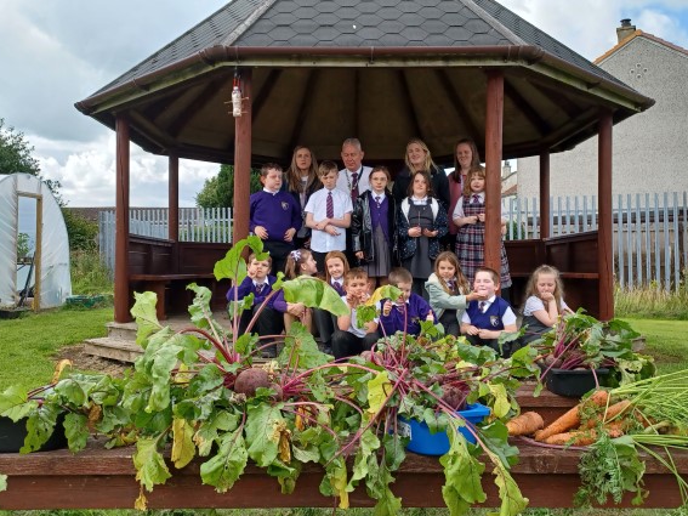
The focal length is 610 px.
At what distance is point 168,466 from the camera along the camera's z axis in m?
2.14

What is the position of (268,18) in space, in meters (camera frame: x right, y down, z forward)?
(-0.71, -2.27, 5.87)

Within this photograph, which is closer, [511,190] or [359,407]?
[359,407]

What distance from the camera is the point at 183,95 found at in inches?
321

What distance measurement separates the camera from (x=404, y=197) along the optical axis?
6.52 meters

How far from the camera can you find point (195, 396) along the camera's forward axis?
2.04 m

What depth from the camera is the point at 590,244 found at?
7245mm

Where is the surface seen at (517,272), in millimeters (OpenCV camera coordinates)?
(2594, 217, 9119)

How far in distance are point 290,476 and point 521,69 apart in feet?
15.2

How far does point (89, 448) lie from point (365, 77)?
7.42 m

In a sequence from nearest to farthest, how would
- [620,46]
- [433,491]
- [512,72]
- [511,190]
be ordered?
[433,491]
[512,72]
[620,46]
[511,190]

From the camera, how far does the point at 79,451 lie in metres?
2.22

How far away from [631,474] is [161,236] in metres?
17.8

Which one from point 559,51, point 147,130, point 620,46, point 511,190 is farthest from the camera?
point 511,190

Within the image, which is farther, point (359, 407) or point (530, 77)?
point (530, 77)

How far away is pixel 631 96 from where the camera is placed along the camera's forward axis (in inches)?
253

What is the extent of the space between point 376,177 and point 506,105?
133 inches

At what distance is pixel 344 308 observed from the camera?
2124 millimetres

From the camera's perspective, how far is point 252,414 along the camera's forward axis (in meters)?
1.96

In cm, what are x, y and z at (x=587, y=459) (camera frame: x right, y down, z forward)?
(85, 71, 213)

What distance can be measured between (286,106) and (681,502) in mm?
8070

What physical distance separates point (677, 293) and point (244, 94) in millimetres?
10111
